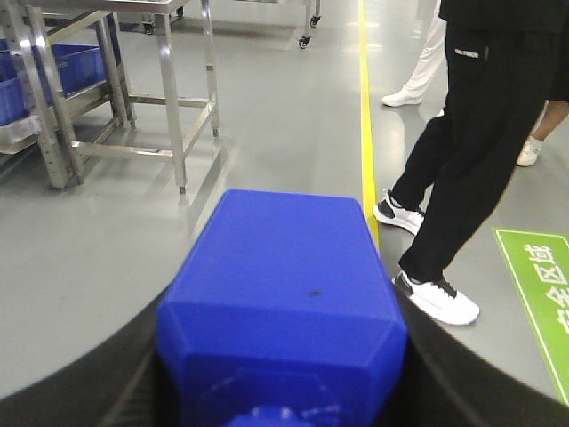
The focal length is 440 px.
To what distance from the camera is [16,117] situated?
165.9cm

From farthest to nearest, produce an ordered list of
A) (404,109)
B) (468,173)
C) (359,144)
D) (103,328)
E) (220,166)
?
(404,109) > (359,144) > (220,166) > (103,328) > (468,173)

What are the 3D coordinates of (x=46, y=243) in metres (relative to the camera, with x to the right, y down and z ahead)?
(-0.879, 0.164, 1.630)

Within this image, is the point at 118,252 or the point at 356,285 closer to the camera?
the point at 356,285

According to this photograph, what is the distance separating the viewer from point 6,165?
6.771 ft

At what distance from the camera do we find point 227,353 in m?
0.08

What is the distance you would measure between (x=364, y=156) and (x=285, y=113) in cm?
63.6

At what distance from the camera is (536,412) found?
0.208ft

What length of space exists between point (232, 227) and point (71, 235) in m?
1.75

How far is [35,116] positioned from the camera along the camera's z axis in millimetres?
1681

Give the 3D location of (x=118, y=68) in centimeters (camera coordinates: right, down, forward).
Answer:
(-83.2, -65.0, 220.7)

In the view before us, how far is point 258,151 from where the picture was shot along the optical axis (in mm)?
2255

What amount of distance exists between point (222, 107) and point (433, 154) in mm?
1576

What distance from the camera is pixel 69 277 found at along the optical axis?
1489mm

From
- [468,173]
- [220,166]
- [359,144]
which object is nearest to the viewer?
[468,173]

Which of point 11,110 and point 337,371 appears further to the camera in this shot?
point 11,110

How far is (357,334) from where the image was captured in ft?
0.26

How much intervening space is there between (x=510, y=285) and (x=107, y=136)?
1.93 meters

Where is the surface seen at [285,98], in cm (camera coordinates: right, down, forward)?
(0.4, -65.2, 284.4)

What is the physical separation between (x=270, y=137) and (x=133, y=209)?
877 mm

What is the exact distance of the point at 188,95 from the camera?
2814 millimetres

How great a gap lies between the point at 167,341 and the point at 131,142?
2.33 meters

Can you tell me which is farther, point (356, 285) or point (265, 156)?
point (265, 156)
